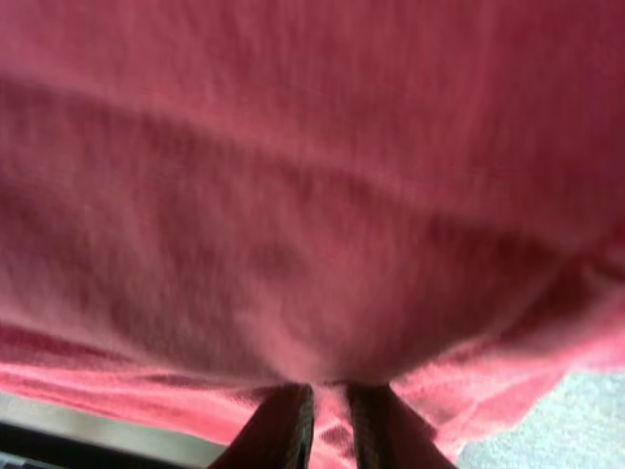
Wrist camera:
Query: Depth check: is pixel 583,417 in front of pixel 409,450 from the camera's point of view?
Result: no
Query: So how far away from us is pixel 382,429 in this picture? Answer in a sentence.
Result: Pixel 382,429 sits 6.4 centimetres from the camera.
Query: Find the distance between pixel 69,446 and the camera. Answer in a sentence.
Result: The range from the camera to pixel 69,446 is 33.0 centimetres.
